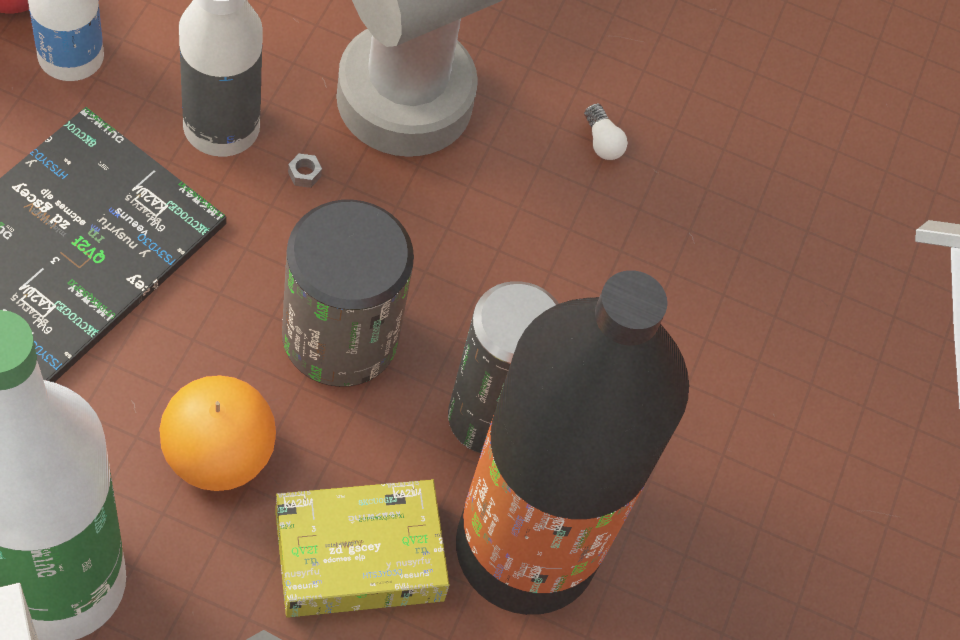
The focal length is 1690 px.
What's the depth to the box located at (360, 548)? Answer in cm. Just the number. 98.0
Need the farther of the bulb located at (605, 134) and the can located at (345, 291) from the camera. bulb
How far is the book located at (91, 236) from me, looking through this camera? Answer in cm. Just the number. 107.6
